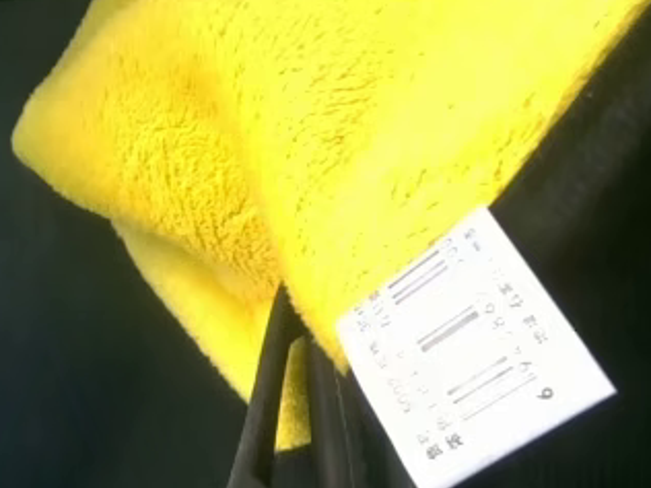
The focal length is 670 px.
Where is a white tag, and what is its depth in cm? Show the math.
Pixel: (478, 371)
Edge pixels: (370, 402), (551, 298)
Size in the image = sqrt((551 - 370)^2 + (402 - 298)^2) = 209 px
True size: about 2.5 cm
Depth = focal length * true size / size in the image = 670 * 2.5 / 209 = 8.0 cm
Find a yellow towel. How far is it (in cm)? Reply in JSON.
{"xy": [307, 89], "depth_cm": 12.4}
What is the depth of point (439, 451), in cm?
7.9
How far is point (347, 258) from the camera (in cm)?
10.4
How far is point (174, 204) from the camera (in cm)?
14.3
